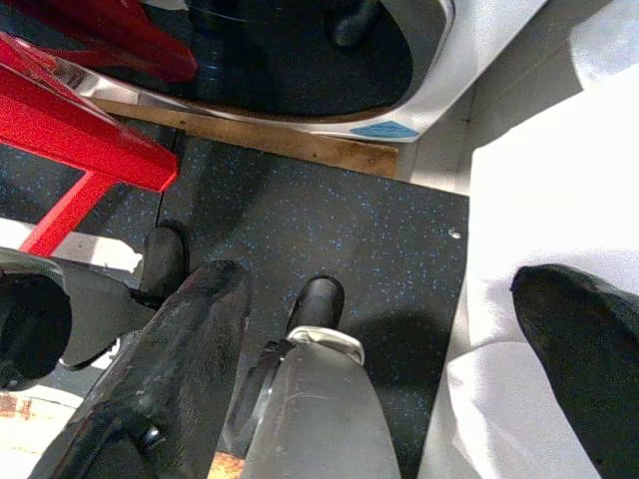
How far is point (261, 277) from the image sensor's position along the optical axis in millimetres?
633

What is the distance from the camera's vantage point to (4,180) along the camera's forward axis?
649 mm

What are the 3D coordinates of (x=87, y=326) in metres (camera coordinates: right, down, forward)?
(-0.218, 0.085, 0.375)

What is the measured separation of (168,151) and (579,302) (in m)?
0.63

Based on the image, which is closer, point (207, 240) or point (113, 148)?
point (113, 148)

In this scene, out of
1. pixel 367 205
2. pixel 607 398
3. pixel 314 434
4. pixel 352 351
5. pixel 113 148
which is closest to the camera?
pixel 607 398

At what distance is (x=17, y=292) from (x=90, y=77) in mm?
649

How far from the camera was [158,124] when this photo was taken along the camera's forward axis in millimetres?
649

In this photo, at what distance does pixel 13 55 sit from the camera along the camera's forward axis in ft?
1.74

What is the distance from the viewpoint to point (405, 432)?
63.4 centimetres

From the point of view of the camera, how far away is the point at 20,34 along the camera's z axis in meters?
0.46

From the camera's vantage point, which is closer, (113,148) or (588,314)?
(588,314)

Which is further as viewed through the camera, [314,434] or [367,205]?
[367,205]

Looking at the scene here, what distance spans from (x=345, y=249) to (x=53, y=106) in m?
0.41

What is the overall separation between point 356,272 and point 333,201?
0.383 feet

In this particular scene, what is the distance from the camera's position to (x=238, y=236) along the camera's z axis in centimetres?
63.2

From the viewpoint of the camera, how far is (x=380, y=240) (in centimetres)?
62.4

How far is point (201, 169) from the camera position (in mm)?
632

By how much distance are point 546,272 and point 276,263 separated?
1.831ft

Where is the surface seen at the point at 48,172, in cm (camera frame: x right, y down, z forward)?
(-44.2, -10.3, 65.0)

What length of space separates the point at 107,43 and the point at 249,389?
1.466 ft

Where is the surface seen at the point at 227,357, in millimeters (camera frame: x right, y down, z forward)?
(-19, 24, 80)

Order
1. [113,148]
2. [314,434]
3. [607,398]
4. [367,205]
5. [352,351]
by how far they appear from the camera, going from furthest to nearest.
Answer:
[367,205] > [113,148] > [352,351] > [314,434] > [607,398]
